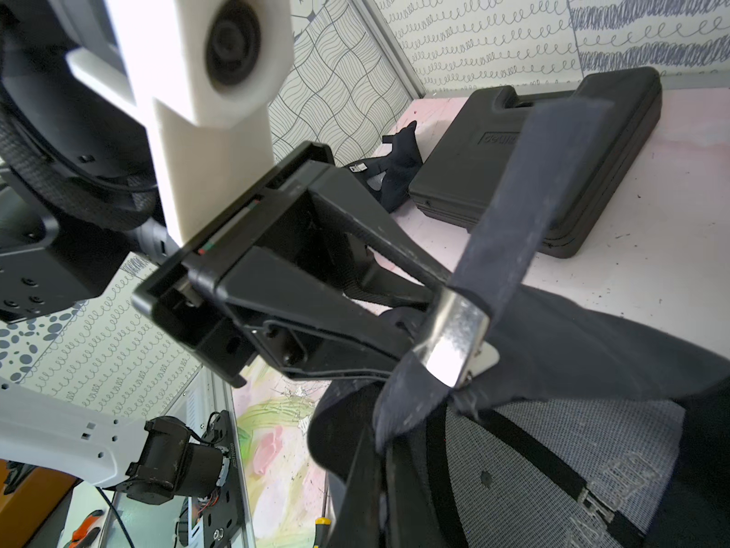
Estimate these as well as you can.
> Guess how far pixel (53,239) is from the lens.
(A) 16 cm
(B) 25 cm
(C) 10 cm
A
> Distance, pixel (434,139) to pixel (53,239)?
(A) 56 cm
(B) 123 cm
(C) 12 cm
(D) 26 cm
A
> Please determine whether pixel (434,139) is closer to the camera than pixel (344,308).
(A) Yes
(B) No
B
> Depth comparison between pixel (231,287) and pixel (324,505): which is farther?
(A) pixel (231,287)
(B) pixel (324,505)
B
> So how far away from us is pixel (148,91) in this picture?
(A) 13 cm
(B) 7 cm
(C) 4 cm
B
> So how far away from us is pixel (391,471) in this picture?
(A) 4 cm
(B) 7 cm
B
